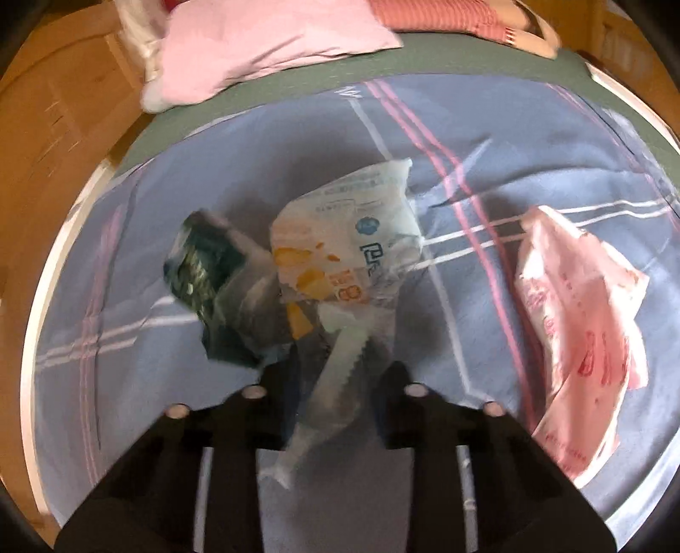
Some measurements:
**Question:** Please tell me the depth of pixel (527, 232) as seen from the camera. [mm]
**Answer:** 102 mm

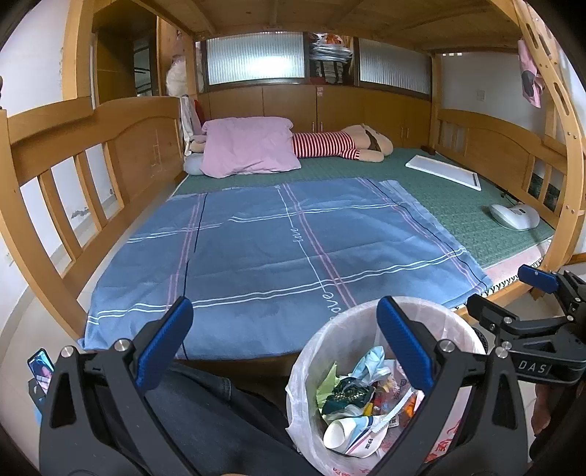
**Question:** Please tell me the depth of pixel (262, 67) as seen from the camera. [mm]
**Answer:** 1305 mm

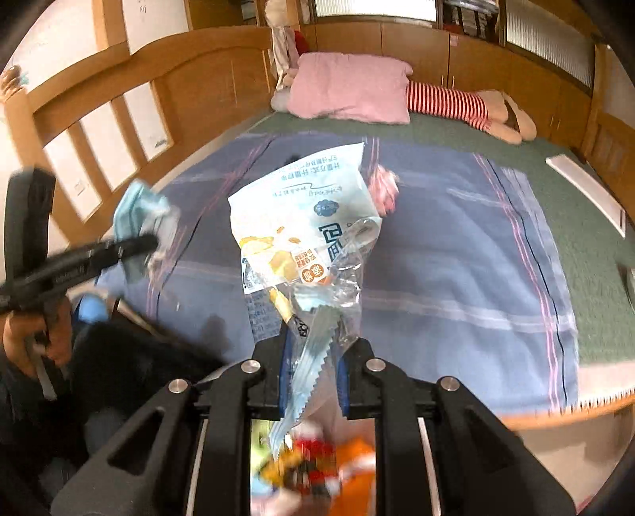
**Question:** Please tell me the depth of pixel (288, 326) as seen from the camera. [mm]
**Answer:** 99 mm

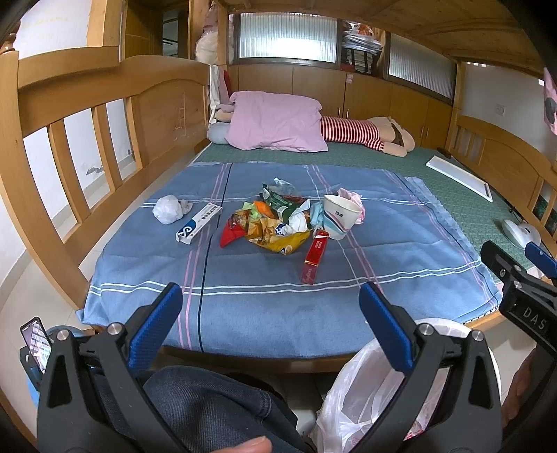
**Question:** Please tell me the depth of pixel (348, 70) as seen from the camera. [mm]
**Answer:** 1222 mm

